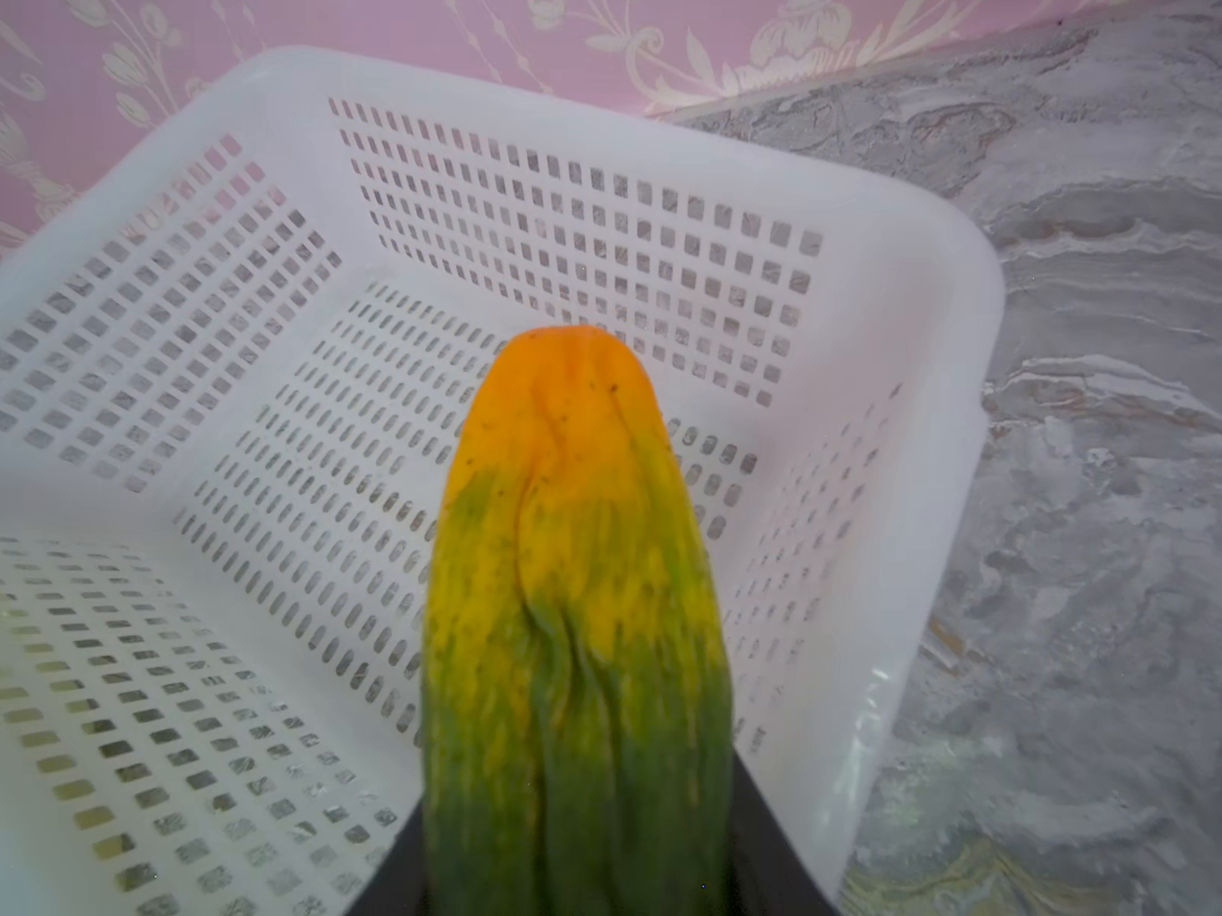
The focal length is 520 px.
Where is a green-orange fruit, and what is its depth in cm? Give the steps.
Location: (571, 618)
Edges: (424, 621), (719, 621)
Span in the image = 719 - 424 = 295 px
Actual span ≈ 4.1 cm
Depth = focal length * actual span / span in the image = 520 * 4.1 / 295 = 7.2 cm
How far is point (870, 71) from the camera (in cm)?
33.5
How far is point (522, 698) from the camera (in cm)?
6.4
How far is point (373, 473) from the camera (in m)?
0.264
